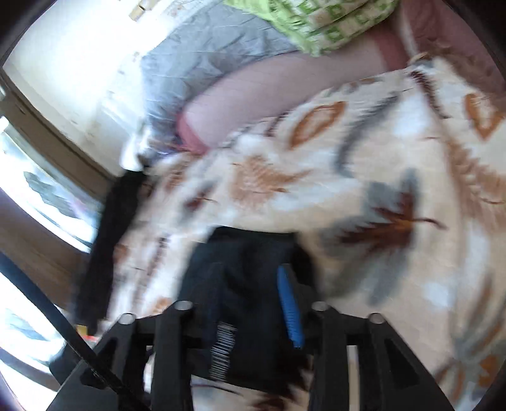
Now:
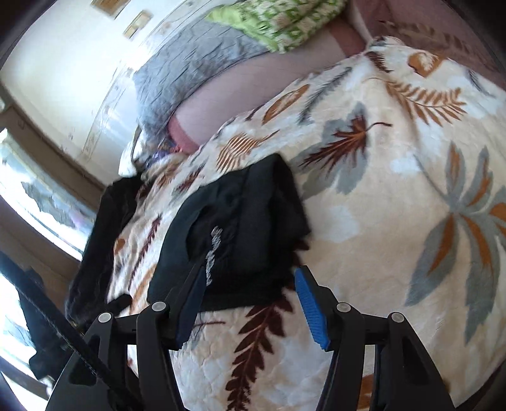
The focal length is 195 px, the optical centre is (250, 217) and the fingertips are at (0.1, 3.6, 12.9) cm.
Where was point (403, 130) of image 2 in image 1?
[454, 243]
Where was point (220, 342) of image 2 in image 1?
[231, 405]
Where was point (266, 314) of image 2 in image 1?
[272, 399]
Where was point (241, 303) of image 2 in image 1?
[251, 385]
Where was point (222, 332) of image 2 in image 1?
[232, 399]
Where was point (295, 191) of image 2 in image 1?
[320, 279]
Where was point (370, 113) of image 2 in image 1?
[425, 198]
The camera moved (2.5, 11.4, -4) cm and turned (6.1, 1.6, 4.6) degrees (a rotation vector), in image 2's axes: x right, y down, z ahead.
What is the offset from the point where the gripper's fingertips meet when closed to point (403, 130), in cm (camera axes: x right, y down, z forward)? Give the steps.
In image 1: (454, 243)
Lens distortion: too large to triangulate
Depth ≈ 14.5 cm
Right of the camera ≈ 16.5 cm
Down from the camera ≈ -9.4 cm
Offset = (right, down, depth) − fingertips = (16.5, -9.4, 14.5) − (0.1, 3.6, 12.9) = (16.4, -13.0, 1.6) cm
Between the fingers? no
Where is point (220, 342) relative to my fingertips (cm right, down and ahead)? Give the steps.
In image 1: (231, 405)
Lens distortion: too large to triangulate
Depth ≈ 16.2 cm
Right of the camera ≈ -2.9 cm
Down from the camera ≈ 12.2 cm
Offset = (right, down, depth) − fingertips = (-2.9, 12.2, 16.2) − (0.1, 3.6, 12.9) = (-3.0, 8.6, 3.3) cm
Between the fingers? no
